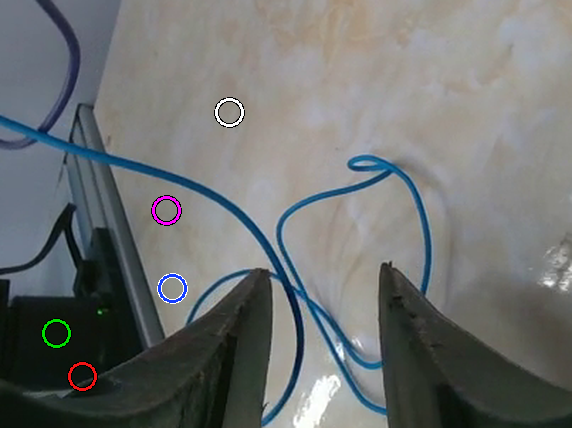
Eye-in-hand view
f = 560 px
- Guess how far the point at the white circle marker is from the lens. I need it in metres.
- 0.293 meters
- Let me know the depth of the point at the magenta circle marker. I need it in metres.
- 0.357 meters
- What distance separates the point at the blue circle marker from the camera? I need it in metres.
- 0.336 meters
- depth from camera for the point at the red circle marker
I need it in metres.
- 0.369 meters
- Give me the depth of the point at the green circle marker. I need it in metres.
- 0.364 meters
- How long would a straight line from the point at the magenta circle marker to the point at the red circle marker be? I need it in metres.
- 0.120 meters
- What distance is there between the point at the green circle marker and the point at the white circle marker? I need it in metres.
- 0.186 meters
